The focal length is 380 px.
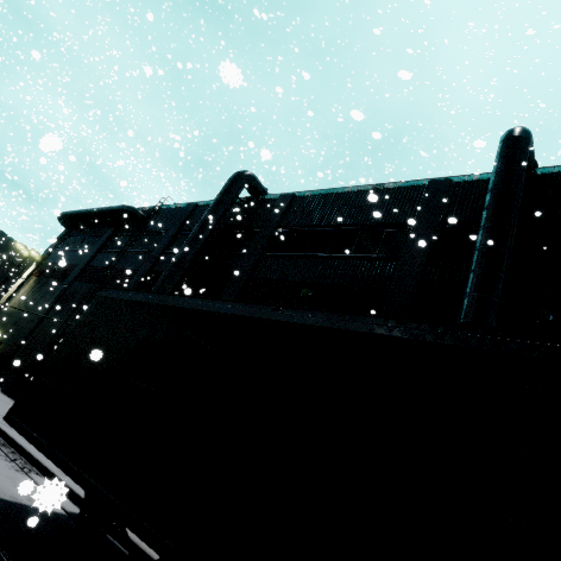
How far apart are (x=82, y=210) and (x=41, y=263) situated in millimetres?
5999

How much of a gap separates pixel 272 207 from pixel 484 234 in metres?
12.1

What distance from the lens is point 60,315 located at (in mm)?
25165

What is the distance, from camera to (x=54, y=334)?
78.6 ft

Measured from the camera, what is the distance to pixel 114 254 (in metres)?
26.9

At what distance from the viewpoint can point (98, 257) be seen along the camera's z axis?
28024 mm

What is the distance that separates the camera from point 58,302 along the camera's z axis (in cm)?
2647

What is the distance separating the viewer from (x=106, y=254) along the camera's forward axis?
90.5 ft

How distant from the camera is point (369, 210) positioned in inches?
666

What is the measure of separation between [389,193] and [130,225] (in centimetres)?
2007

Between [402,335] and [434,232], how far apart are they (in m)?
11.6

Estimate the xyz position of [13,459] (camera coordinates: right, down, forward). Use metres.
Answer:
(-6.73, 4.50, 9.80)

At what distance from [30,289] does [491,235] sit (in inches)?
1279

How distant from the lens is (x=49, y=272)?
30.7 m

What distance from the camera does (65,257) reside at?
31.1 metres

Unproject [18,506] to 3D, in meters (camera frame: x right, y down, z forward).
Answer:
(-4.70, 4.06, 6.97)

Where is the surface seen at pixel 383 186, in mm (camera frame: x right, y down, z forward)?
(4739, -4372, 17268)
